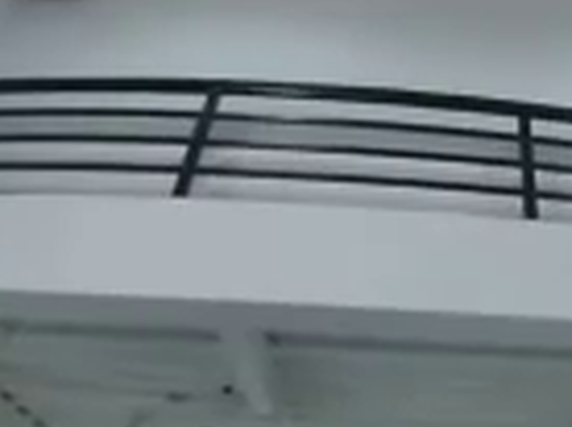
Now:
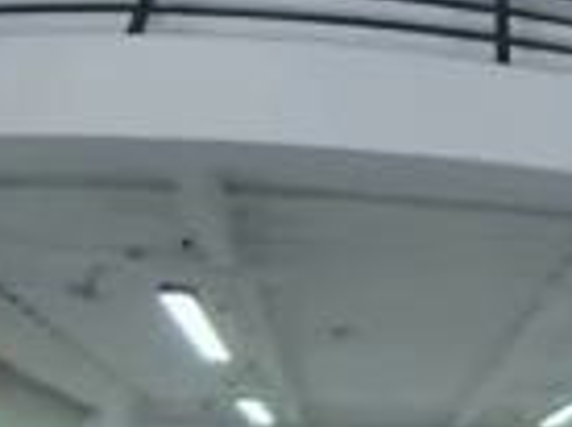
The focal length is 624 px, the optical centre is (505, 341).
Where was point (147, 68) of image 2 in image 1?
[192, 229]
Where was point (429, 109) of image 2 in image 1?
[463, 267]
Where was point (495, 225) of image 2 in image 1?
[528, 369]
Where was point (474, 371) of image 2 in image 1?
out of view
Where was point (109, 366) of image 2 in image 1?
out of view
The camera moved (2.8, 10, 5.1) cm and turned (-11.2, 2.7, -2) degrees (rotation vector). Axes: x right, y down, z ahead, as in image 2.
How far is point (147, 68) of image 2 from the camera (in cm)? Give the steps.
Same point in image 1: (192, 229)
Lens distortion: too large to triangulate
Depth by eye ≈ 186.8 cm
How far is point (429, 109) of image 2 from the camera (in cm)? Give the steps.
Same point in image 1: (463, 267)
Lens distortion: too large to triangulate
Depth by eye ≈ 206.9 cm
